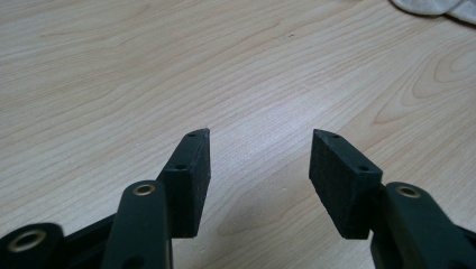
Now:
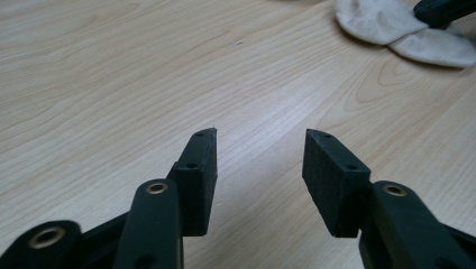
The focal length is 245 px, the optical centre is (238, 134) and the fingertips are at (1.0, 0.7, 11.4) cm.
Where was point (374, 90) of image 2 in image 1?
[431, 86]
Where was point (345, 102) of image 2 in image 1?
[402, 96]
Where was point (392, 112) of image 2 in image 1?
[452, 108]
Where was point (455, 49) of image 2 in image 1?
out of view
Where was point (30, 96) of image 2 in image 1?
[94, 79]
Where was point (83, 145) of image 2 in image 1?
[147, 126]
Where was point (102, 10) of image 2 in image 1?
[155, 0]
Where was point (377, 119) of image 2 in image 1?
[437, 115]
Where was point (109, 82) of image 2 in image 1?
[167, 68]
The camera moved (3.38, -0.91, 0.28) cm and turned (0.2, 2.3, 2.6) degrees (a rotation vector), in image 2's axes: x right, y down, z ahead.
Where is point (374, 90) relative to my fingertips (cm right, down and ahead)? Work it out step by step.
Match in image 1: (431, 86)
Lens distortion: small
Corrected for the turn = (431, 86) rotated by (-0.2, -2.3, -2.6) degrees = (413, 80)
Shift in x = 413 - 374 = 39 px
Pixels from centre = 413 - 238 = 175 px
Depth = (focal length * move right - pixels from centre * move ahead) / shift = (245 * 3.38 - 175 * 0.28) / 39 = (828.1 - 49) / 39 = 779.1 / 39 = 20.0 cm
Right of the camera = (x - centre x) * depth / focal length = (374 - 238) * 20.0 / 245 = 11.1 cm
Down from the camera = (y - centre y) * depth / focal length = (90 - 134) * 20.0 / 245 = -3.6 cm
Offset = (right, down, depth) - fingertips = (11.1, -3.6, 20.0) - (1.0, 0.7, 11.4) = (10.1, -4.3, 8.6) cm
Would closing now pinch that exact spot? no
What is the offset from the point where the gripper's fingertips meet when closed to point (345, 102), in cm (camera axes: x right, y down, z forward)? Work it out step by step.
Match in image 1: (402, 96)
Lens distortion: small
Corrected for the turn = (402, 96) rotated by (-0.2, -2.3, -2.6) degrees = (386, 91)
Shift in x = 386 - 345 = 41 px
Pixels from centre = 386 - 238 = 148 px
Depth = (focal length * move right - pixels from centre * move ahead) / shift = (245 * 3.38 - 148 * 0.28) / 41 = (828.1 - 41.44) / 41 = 786.66 / 41 = 19.2 cm
Right of the camera = (x - centre x) * depth / focal length = (345 - 238) * 19.2 / 245 = 8.4 cm
Down from the camera = (y - centre y) * depth / focal length = (102 - 134) * 19.2 / 245 = -2.5 cm
Offset = (right, down, depth) - fingertips = (8.4, -2.5, 19.2) - (1.0, 0.7, 11.4) = (7.4, -3.2, 7.8) cm
Would closing now pinch that exact spot? no
